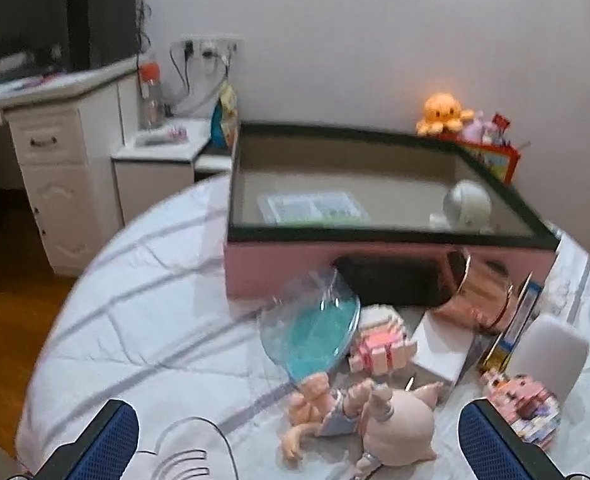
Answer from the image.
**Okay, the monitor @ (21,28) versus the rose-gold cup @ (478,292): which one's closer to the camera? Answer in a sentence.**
It's the rose-gold cup.

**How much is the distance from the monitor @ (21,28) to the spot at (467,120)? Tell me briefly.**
Approximately 69.7 inches.

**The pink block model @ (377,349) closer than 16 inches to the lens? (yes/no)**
yes

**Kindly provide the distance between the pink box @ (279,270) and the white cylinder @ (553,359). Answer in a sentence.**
It comes to 7.7 inches.

